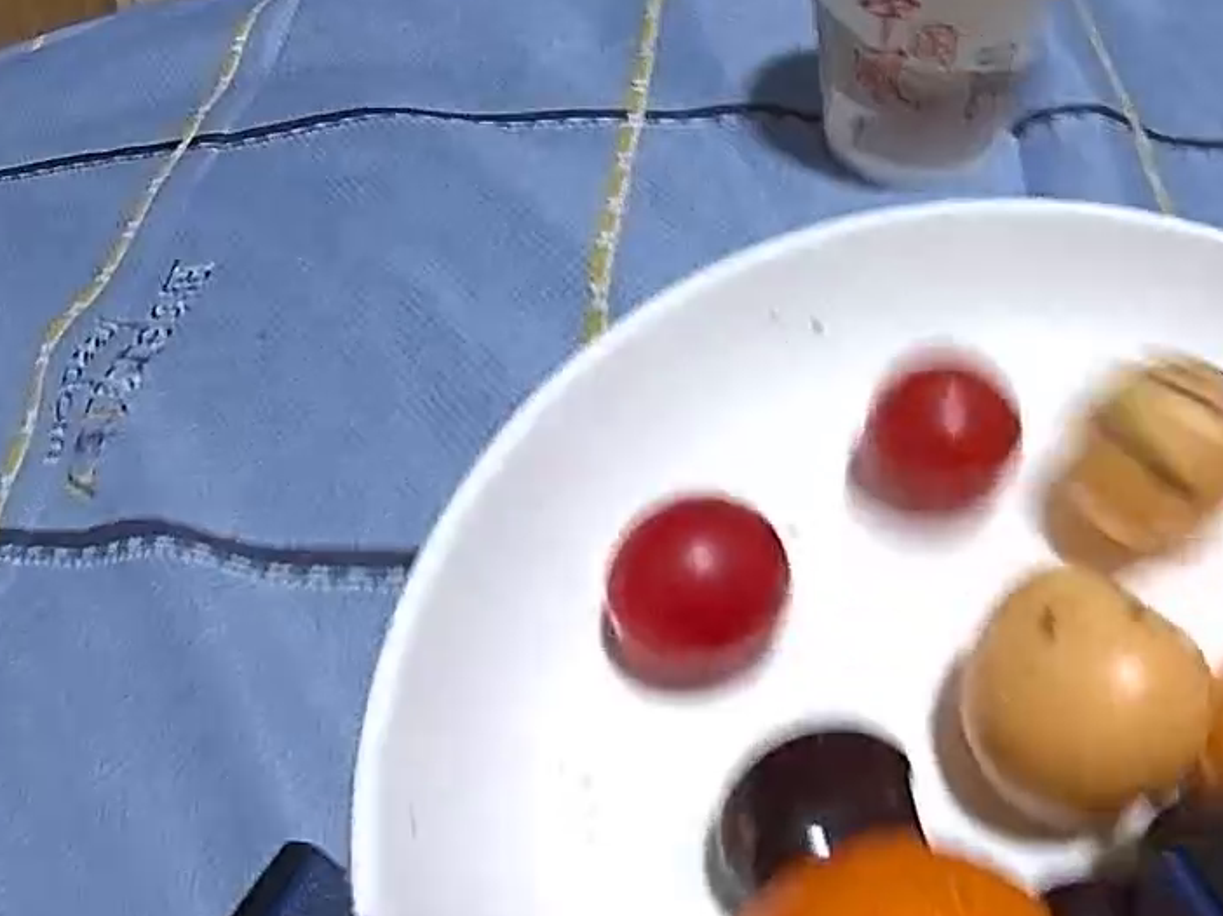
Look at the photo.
How wide is the red tomato at (694, 591) where the fingers would close on it? Roughly is fine. Say it as you would aloud. Three centimetres.
Range to the white plate? Roughly is fine. Say it as you would aloud. Seventeen centimetres.
